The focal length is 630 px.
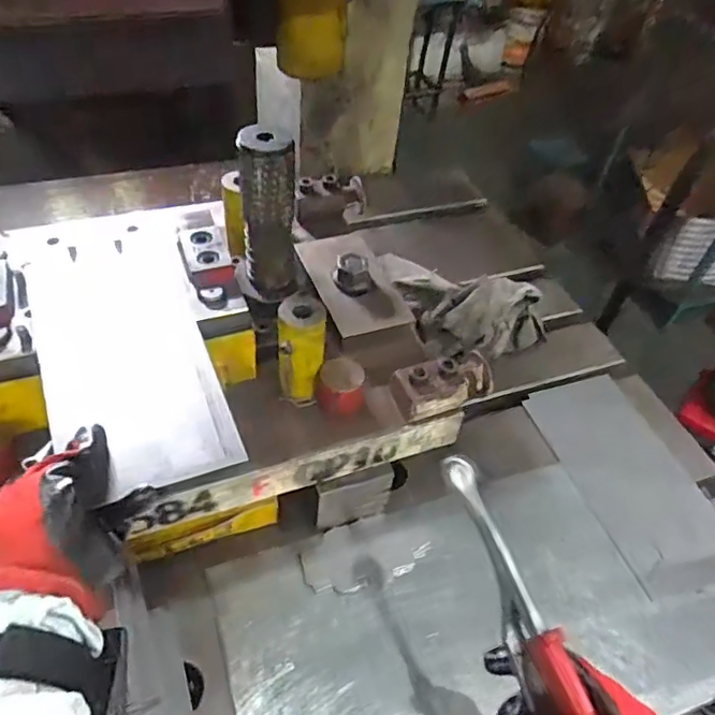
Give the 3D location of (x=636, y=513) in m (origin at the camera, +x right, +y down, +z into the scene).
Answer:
(0.299, 0.167, 0.673)

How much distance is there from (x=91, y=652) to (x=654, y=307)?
7.766ft

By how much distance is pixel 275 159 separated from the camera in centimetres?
50.6

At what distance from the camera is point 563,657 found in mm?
397

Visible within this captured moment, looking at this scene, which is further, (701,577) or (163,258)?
(701,577)

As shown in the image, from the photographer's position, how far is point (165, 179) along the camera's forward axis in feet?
4.525

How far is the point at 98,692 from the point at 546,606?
0.420 meters

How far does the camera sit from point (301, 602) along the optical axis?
582 millimetres

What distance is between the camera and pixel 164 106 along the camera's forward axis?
1.910m

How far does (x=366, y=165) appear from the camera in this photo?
1067 mm

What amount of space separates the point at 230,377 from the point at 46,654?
290mm

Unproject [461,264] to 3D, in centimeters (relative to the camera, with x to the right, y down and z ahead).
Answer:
(16.0, -14.4, 97.2)

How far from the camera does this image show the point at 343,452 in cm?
56.2

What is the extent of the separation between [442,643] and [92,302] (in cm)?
42.9

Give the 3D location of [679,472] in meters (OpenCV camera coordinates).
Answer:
(0.369, 0.132, 0.721)

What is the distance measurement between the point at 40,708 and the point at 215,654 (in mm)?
263

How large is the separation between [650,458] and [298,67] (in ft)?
1.914

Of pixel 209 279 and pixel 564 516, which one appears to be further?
pixel 564 516

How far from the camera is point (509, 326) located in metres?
0.799

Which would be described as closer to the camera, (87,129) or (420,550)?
(420,550)

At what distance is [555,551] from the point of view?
63.7 centimetres

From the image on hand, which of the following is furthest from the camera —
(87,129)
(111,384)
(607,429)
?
(87,129)

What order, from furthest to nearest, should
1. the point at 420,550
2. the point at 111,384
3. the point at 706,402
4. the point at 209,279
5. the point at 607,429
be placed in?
the point at 706,402, the point at 607,429, the point at 420,550, the point at 209,279, the point at 111,384
